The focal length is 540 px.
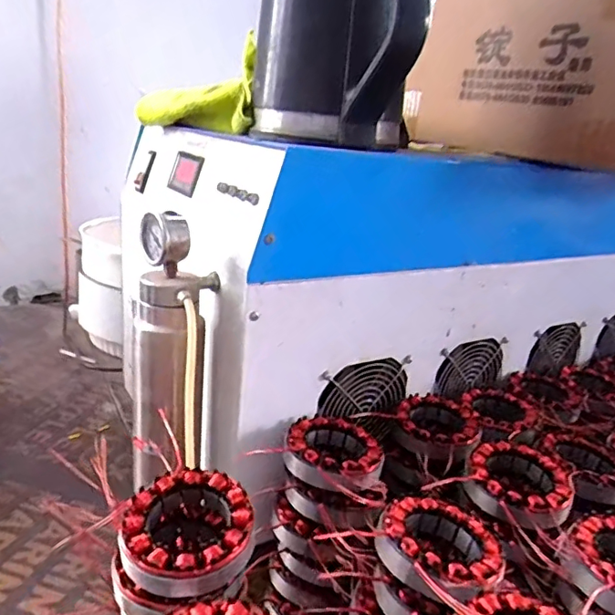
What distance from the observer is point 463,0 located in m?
0.647

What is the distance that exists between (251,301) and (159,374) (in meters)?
0.106

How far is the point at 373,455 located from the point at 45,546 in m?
0.361

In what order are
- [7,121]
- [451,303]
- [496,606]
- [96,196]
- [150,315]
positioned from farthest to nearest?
1. [96,196]
2. [7,121]
3. [451,303]
4. [150,315]
5. [496,606]

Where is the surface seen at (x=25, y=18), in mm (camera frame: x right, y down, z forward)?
(-550, -563, 1060)

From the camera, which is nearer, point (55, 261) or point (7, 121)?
point (7, 121)

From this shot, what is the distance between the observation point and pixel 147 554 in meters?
0.343

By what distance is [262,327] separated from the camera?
463 mm

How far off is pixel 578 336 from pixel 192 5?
1071mm

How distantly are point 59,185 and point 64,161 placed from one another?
54 millimetres

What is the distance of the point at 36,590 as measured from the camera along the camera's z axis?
51.7 cm

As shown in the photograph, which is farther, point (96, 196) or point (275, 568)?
point (96, 196)

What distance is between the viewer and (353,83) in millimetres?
462

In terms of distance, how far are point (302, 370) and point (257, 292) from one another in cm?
9.6

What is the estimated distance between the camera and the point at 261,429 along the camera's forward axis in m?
0.507

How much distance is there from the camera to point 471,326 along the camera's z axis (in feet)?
2.038

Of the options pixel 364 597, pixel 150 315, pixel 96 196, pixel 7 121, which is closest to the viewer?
pixel 364 597

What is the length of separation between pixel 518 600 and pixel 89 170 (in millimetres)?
1175

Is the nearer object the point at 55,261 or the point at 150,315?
the point at 150,315

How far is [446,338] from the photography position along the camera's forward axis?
60.8cm

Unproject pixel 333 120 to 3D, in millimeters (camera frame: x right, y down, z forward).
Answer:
(23, -166, 484)

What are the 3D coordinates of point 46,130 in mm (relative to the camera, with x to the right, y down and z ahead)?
(-548, -371, 1145)

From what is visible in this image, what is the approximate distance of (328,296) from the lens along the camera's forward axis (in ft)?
1.637
